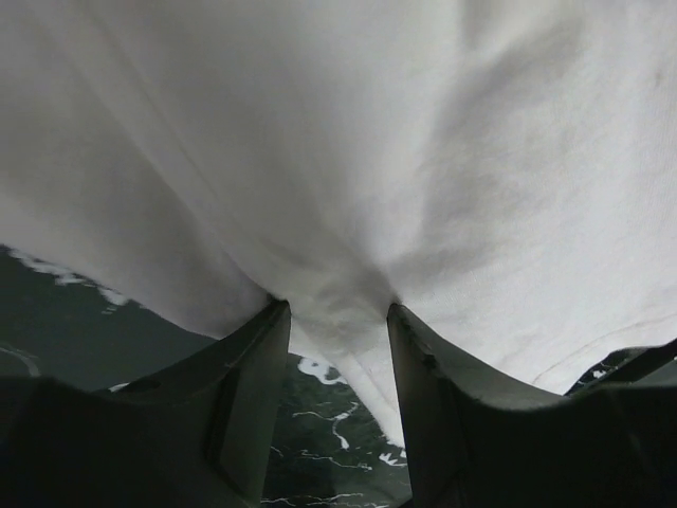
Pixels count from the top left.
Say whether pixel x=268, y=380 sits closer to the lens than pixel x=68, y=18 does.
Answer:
No
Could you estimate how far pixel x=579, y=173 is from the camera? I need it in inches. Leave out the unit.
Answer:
5.9
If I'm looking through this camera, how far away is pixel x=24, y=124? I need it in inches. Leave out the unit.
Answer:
3.5
